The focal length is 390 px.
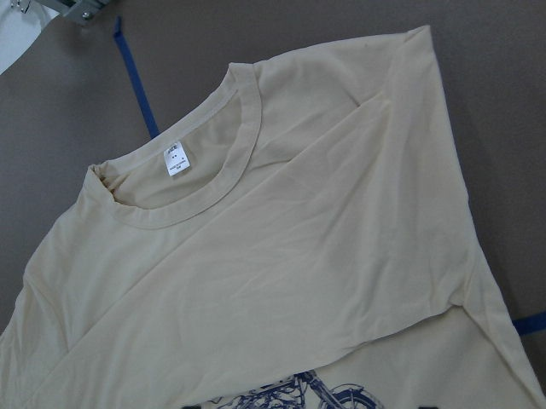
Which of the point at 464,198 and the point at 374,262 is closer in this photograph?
the point at 464,198

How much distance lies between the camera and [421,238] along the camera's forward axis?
0.260 m

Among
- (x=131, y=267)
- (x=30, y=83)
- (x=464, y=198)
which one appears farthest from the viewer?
(x=30, y=83)

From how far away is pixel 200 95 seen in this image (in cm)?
33.3

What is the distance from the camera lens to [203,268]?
328 mm

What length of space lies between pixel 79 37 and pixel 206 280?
10.73 inches

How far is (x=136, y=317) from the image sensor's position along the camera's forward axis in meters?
0.352

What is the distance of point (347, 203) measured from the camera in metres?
0.281

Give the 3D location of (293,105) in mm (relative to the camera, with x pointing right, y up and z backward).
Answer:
(14, 74, -298)

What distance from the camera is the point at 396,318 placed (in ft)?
0.875

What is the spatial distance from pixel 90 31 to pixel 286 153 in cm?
24.1

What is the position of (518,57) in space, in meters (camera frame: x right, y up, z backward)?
(0.149, 0.089, -0.239)

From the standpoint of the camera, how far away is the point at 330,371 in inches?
11.23

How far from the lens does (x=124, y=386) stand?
0.363 metres

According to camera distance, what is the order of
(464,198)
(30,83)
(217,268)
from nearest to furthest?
(464,198), (217,268), (30,83)

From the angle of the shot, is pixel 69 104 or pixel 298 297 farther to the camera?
pixel 69 104

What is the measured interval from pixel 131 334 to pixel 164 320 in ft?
0.128

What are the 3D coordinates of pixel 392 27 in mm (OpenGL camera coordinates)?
(81, 120, -269)

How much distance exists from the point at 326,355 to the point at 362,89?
192mm

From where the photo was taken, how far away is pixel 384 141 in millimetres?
271

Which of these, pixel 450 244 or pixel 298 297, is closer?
pixel 450 244

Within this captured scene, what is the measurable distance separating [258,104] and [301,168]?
6.3 cm

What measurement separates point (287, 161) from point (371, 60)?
93 millimetres
